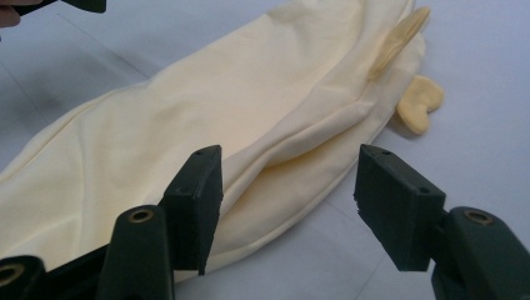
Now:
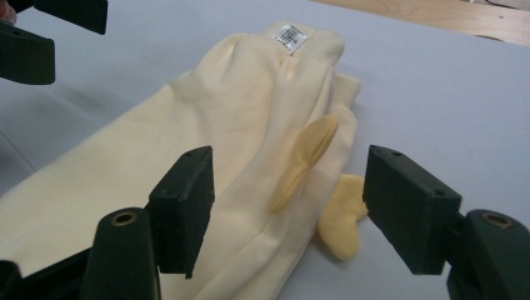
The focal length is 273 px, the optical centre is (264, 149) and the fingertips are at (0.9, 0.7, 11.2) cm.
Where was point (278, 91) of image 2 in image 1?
[369, 6]
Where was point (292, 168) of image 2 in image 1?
[388, 47]
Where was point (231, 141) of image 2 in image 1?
[328, 45]
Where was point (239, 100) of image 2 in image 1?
[334, 16]
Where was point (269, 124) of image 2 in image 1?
[362, 29]
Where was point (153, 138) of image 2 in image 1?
[256, 50]
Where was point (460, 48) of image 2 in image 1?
out of view
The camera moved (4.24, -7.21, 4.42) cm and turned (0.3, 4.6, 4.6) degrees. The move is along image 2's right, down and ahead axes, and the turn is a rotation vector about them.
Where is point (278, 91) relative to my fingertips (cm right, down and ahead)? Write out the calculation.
Same point in image 1: (369, 6)
Lens distortion: small
With the camera's turn undone = (369, 6) rotated by (-0.3, -4.6, -4.6) degrees = (333, 5)
Disparity in y = 5 - 91 = -86 px
Pixels from centre = 5 - 149 = -144 px
Depth = (focal length · move down - pixels from centre · move ahead) / disparity = (273 · (-7.21) - (-144) · 4.42) / (-86) = (-1968.33 - (-636.48)) / (-86) = -1331.85 / (-86) = 15.5 cm
Right of the camera = (x - centre x) · depth / focal length = (278 - 264) · 15.5 / 273 = 0.8 cm
Down from the camera = (y - centre y) · depth / focal length = (91 - 149) · 15.5 / 273 = -3.3 cm
From the fingertips = (right, down, depth) - fingertips = (0.8, -3.3, 15.5) - (0.9, 0.7, 11.2) = (-0.1, -4.0, 4.3) cm
If I closed now, would that point be between the fingertips? no
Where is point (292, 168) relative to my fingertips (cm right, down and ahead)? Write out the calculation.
Same point in image 1: (388, 47)
Lens distortion: small
With the camera's turn undone = (388, 47) rotated by (-0.3, -4.6, -4.6) degrees = (354, 43)
Disparity in y = 43 - 168 = -125 px
Pixels from centre = 43 - 149 = -106 px
Depth = (focal length · move down - pixels from centre · move ahead) / disparity = (273 · (-7.21) - (-106) · 4.42) / (-125) = (-1968.33 - (-468.52)) / (-125) = -1499.81 / (-125) = 12.0 cm
Right of the camera = (x - centre x) · depth / focal length = (292 - 264) · 12.0 / 273 = 1.2 cm
Down from the camera = (y - centre y) · depth / focal length = (168 - 149) · 12.0 / 273 = 0.8 cm
From the fingertips = (right, down, depth) - fingertips = (1.2, 0.8, 12.0) - (0.9, 0.7, 11.2) = (0.3, 0.1, 0.8) cm
If I closed now, would that point be between the fingertips? maybe
